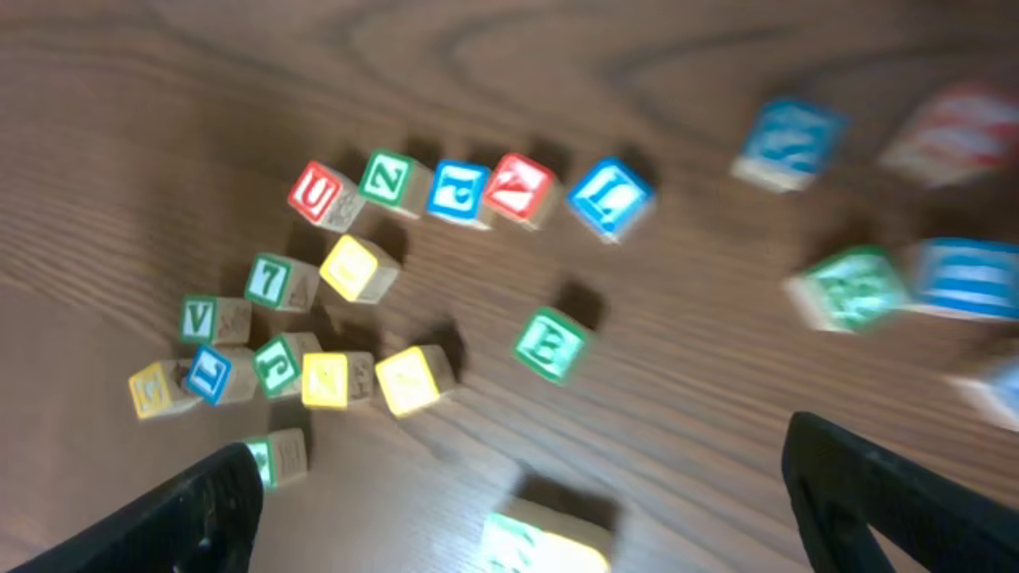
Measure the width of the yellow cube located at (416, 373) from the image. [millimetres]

about 40 millimetres

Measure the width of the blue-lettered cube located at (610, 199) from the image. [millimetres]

about 35 millimetres

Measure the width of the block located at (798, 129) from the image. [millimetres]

about 36 millimetres

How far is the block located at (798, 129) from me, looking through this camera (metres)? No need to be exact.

about 0.24 metres

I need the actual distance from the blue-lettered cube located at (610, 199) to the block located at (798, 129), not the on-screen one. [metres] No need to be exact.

about 0.09 metres

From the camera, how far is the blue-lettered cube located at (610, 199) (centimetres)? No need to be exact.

about 26 centimetres

